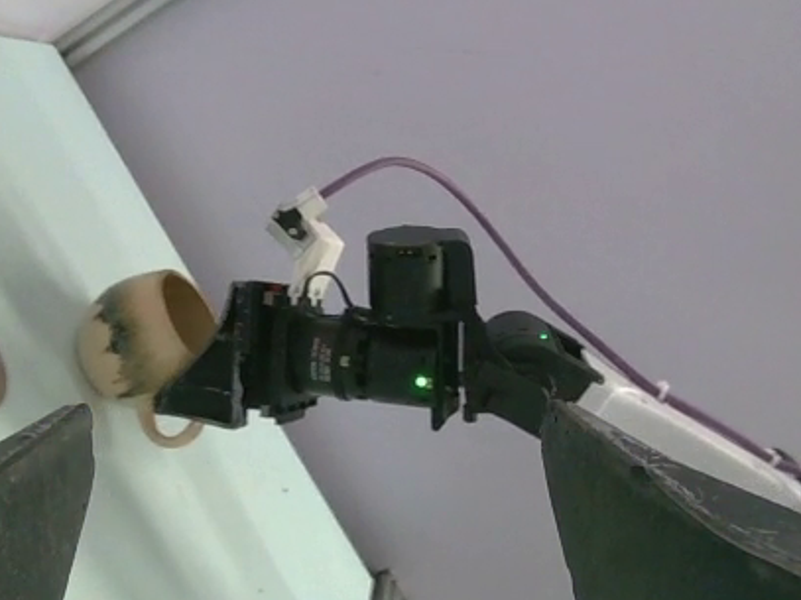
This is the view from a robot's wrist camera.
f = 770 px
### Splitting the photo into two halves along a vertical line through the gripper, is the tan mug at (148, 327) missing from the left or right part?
Right

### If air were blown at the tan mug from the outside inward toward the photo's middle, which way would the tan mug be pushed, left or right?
Right

